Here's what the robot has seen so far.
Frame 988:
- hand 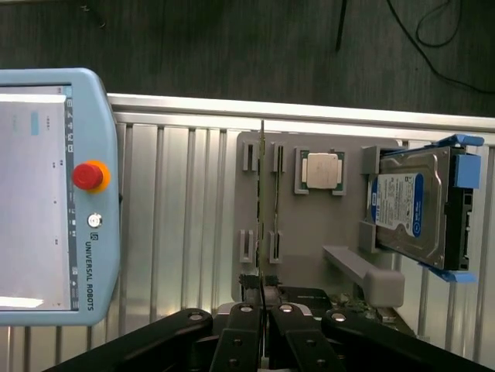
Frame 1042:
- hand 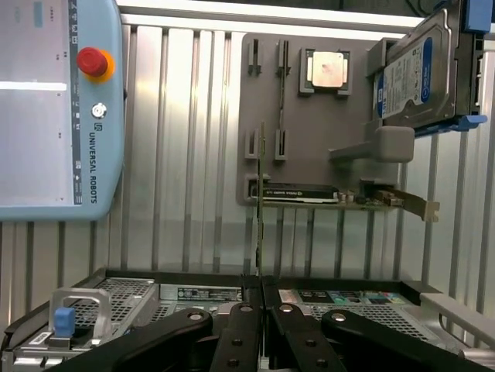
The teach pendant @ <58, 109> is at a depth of 0.346 metres.
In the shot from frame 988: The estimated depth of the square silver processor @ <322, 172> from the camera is 0.375 metres.
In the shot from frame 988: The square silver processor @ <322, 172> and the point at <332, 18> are 1.141 metres apart.
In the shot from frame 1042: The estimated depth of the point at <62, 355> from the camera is 0.226 metres.
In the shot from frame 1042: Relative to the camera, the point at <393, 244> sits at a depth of 0.402 metres.
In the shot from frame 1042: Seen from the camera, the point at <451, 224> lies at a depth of 0.404 metres.
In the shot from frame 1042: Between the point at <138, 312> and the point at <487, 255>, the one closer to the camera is the point at <138, 312>.
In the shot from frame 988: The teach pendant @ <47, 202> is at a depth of 0.349 metres.
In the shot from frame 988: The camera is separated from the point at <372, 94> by 1.263 metres.
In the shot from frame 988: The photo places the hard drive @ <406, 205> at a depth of 0.298 metres.
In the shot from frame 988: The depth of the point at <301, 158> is 0.377 metres.
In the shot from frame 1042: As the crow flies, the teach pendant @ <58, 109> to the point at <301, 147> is 0.291 metres.
